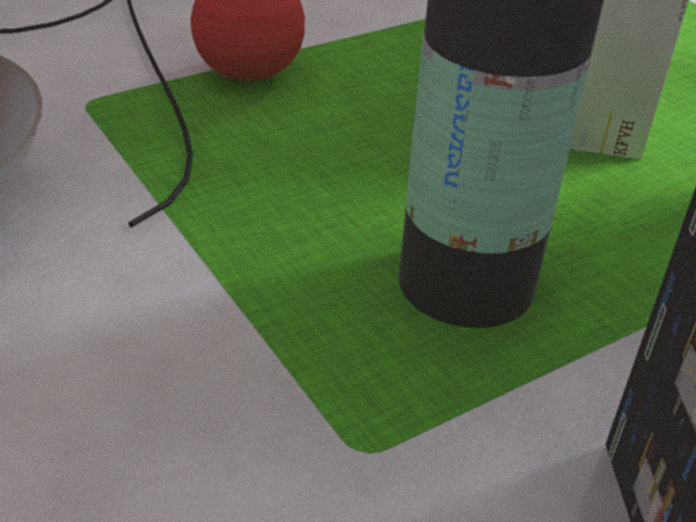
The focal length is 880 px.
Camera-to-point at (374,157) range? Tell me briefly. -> Approximately 471mm.
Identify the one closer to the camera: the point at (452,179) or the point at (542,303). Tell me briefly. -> Should be the point at (452,179).
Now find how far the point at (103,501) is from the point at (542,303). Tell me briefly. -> approx 199mm
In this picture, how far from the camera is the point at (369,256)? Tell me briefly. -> Around 405mm.
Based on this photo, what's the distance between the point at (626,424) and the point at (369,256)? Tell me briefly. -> About 144mm apart.
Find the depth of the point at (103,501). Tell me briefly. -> 295mm.
